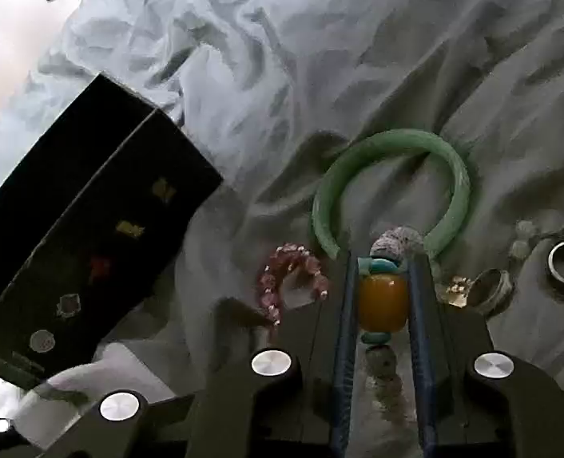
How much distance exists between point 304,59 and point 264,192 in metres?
0.096

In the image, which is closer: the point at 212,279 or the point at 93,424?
the point at 93,424

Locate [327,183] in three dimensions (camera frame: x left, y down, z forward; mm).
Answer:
(-22, -22, 239)

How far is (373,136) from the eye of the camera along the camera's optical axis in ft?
0.781

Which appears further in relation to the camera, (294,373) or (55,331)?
(55,331)

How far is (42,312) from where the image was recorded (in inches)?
9.42

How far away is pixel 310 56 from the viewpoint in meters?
0.289

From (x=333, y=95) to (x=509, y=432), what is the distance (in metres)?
0.226

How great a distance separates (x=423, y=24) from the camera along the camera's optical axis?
25.2cm

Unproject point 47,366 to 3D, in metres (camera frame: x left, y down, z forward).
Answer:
(0.135, 0.080, 0.251)

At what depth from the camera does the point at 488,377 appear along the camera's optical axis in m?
0.075

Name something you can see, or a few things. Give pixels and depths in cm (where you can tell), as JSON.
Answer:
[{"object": "green bangle", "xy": [394, 187]}, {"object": "black jewelry box", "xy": [82, 251], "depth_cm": 24.1}]

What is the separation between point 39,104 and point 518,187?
1.381 feet

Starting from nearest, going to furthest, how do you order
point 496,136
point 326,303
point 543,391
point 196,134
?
point 543,391 → point 326,303 → point 496,136 → point 196,134

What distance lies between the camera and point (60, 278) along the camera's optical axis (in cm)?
23.9

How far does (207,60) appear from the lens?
1.186ft

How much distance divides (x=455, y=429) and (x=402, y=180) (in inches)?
6.62

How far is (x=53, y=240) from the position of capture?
22.9 cm
